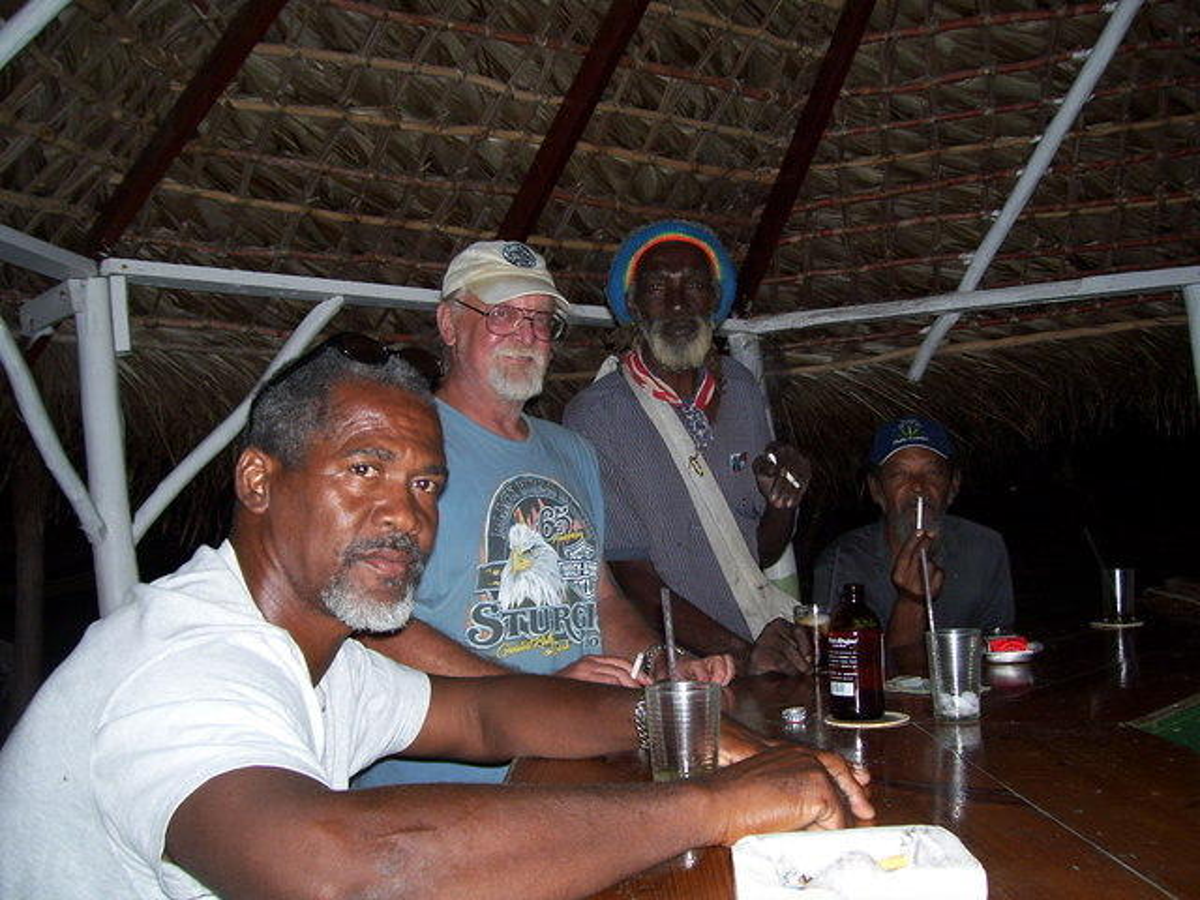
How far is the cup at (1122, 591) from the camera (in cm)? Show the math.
Endpoints: (1118, 566), (1119, 624)
Real size ≈ 11.0 cm
Size in pixels = √((1119 - 1118)² + (624 - 566)²) = 58 px
Focal length ≈ 1250 px
Depth = focal length · real size / size in pixels = 1250 · 11.0 / 58 = 237.1 cm
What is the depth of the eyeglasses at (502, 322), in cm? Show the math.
Endpoints: (456, 305), (565, 319)
Real size ≈ 17.1 cm
Size in pixels = √((565 - 456)² + (319 - 305)²) = 110 px
Depth = focal length · real size / size in pixels = 1250 · 17.1 / 110 = 194.3 cm
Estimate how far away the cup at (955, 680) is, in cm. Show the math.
Endpoints: (955, 627), (955, 721)
Real size ≈ 11.0 cm
Size in pixels = 721 - 627 = 94 px
Depth = focal length · real size / size in pixels = 1250 · 11.0 / 94 = 146.3 cm
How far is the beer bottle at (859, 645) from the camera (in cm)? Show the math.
Endpoints: (853, 583), (856, 723)
Real size ≈ 16.6 cm
Size in pixels = √((856 - 853)² + (723 - 583)²) = 140 px
Depth = focal length · real size / size in pixels = 1250 · 16.6 / 140 = 148.2 cm
